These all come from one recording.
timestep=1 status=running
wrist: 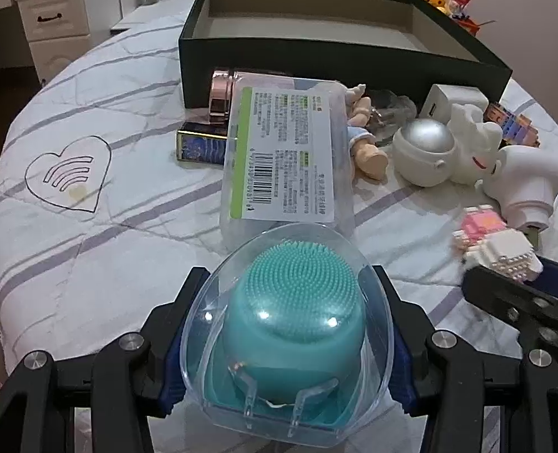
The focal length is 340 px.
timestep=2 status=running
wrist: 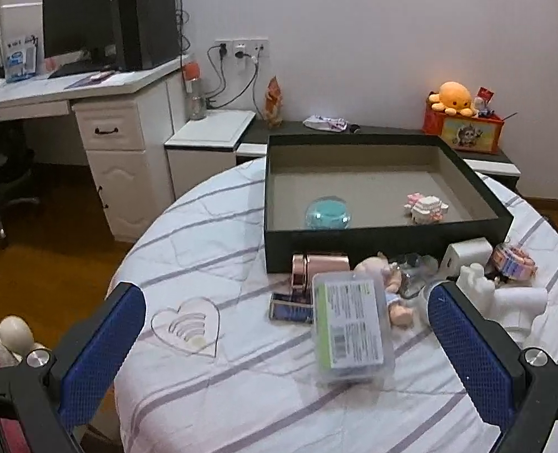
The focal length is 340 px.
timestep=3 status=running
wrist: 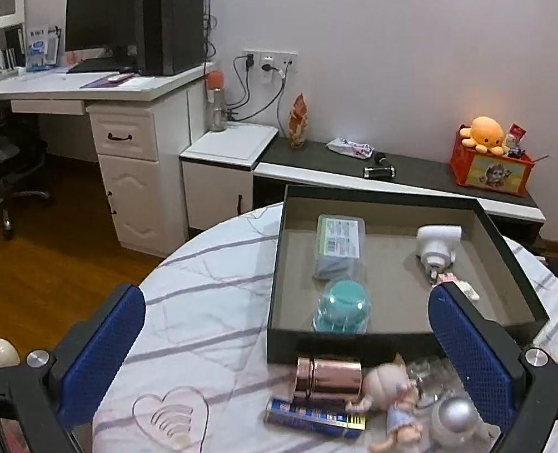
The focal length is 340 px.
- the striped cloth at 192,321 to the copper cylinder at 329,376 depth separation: 7.9 cm
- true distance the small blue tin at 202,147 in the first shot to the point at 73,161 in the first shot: 8.9 cm
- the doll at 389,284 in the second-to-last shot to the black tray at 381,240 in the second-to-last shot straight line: 5.2 cm
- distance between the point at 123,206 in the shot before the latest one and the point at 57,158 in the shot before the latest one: 107.8 cm
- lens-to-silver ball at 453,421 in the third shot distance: 21.0 cm
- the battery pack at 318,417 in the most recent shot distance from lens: 23.5 cm
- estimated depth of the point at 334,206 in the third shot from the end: 14.8 cm
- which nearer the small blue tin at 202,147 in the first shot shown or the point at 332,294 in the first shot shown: the point at 332,294 in the first shot shown
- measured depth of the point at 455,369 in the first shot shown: 6.5 cm
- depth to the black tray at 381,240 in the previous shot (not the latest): 32.6 cm
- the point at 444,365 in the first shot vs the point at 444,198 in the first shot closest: the point at 444,365 in the first shot
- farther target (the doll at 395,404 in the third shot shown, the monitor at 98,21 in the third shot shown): the monitor
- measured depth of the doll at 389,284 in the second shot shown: 29.1 cm
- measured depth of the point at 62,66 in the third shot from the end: 95.1 cm
